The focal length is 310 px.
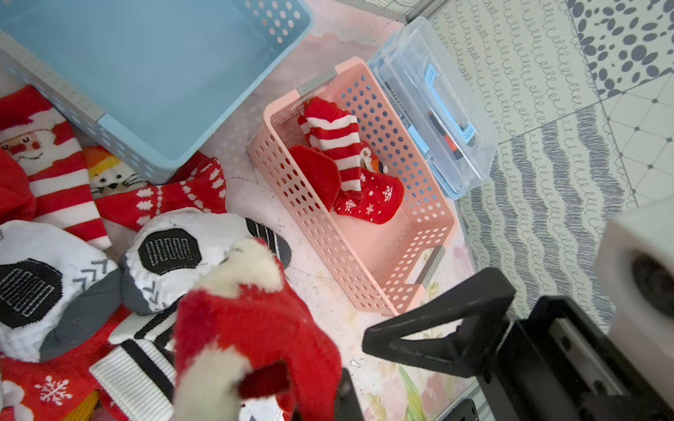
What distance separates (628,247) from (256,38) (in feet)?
1.559

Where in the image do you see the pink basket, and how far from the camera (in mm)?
(320, 228), 391 mm

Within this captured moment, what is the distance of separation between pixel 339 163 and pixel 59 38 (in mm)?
315

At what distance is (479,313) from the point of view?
0.161 m

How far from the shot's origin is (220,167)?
13.45 inches

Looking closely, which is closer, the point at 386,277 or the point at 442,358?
the point at 442,358

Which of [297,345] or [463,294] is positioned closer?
[297,345]

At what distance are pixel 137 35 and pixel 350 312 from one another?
1.372 feet

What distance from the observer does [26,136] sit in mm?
264

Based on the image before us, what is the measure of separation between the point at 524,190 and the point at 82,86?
0.719 metres

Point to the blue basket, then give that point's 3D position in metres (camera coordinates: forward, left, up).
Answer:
[46,79], at (0.222, 0.213, 0.090)

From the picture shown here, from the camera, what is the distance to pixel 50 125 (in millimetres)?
273

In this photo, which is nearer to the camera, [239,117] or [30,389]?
[30,389]

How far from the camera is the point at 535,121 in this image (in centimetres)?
61.1

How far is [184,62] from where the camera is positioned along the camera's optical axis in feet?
1.231

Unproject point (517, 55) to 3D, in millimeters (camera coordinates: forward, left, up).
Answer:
(619, -348, 282)

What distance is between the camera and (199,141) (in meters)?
0.279

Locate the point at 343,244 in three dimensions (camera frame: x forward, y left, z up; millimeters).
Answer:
(377, -6, -38)

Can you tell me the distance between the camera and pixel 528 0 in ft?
1.951
